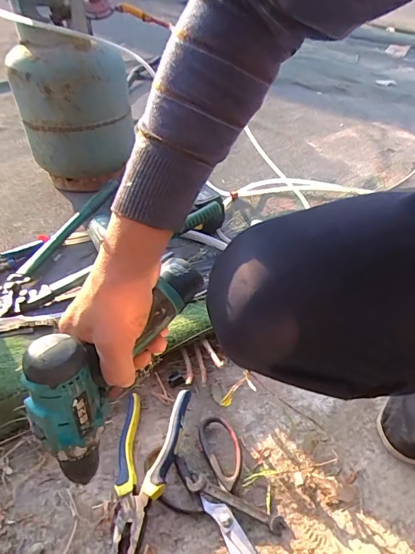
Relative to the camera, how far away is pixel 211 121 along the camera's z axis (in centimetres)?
32.3

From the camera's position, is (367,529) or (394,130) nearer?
(367,529)

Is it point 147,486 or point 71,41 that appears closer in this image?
point 147,486

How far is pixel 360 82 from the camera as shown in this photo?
168.5 centimetres

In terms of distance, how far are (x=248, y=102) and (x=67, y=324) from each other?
9.76 inches

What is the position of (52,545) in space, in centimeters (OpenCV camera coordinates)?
(-16.6, 28.9, 44.2)

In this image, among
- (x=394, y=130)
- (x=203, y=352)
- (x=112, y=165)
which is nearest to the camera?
(x=203, y=352)

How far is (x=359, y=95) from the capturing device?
5.165ft

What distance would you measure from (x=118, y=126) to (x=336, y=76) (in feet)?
3.856

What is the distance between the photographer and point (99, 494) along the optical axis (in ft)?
1.570

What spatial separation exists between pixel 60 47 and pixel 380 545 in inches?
37.60

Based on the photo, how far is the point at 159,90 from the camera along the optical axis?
1.048ft

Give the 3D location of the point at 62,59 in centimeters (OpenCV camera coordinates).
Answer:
(-29.4, -44.5, 83.2)

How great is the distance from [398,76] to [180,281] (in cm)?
195.7

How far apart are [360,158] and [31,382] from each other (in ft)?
3.655

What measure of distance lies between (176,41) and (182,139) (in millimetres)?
73

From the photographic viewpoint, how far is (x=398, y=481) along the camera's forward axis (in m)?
0.485

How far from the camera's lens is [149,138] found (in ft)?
1.056

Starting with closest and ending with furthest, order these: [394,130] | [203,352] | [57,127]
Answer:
1. [203,352]
2. [57,127]
3. [394,130]

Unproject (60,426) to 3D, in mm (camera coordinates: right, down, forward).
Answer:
(-122, 125, 342)

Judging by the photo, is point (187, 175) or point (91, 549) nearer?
point (187, 175)

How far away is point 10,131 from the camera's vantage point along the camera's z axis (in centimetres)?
133.2

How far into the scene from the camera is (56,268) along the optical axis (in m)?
0.763
